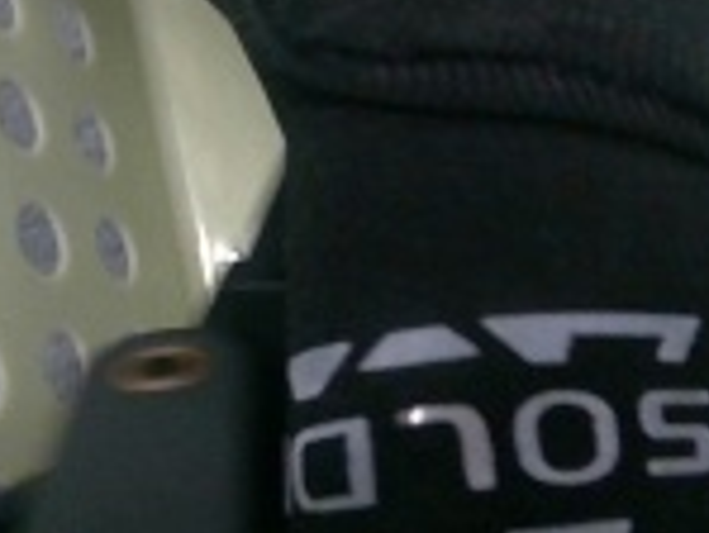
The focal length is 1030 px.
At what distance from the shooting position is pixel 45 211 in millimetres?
127

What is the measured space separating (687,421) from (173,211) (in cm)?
10.0

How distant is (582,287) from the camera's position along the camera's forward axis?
65 millimetres

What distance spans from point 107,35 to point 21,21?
1.8 cm

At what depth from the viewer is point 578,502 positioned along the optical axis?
6.3 centimetres

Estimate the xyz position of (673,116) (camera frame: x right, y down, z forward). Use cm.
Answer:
(2.2, -1.0, 6.8)

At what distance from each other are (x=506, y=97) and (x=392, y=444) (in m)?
0.024

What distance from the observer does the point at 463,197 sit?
0.222ft

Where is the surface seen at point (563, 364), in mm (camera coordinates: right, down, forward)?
(13, 6, 64)

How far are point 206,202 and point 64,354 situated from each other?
37mm

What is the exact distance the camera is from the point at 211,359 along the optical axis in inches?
3.14

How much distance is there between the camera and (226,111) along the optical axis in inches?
5.93

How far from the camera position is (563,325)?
0.211 feet

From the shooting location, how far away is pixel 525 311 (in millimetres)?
65

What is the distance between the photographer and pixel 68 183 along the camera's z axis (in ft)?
0.433

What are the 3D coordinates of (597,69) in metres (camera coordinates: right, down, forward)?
(0.016, -0.013, 0.068)
